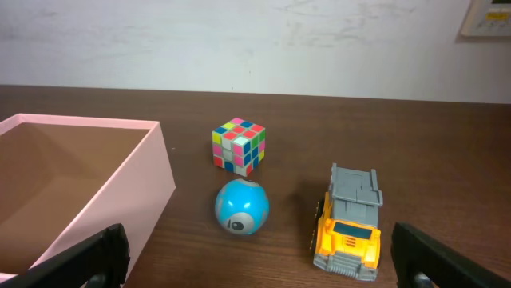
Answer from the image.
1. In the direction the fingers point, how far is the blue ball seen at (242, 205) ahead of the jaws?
about 13.8 centimetres
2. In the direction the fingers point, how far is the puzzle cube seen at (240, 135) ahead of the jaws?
about 25.6 centimetres
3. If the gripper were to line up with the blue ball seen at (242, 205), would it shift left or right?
left
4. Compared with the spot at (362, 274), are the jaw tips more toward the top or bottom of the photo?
top
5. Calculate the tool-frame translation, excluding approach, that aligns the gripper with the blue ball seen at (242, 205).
1.2 centimetres left, then 9.3 centimetres down
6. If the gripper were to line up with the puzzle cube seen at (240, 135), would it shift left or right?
left
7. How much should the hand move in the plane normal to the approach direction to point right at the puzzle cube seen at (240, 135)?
1.9 centimetres left, then 6.7 centimetres down
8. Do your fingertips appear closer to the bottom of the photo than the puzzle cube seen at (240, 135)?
yes
